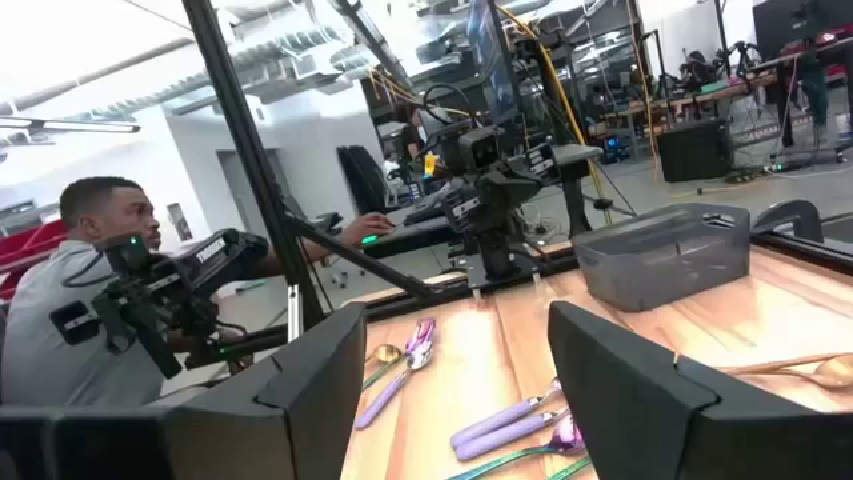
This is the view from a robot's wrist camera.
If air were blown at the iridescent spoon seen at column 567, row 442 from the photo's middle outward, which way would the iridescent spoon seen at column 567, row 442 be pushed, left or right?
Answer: right
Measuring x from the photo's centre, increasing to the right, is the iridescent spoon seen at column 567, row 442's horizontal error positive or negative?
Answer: positive
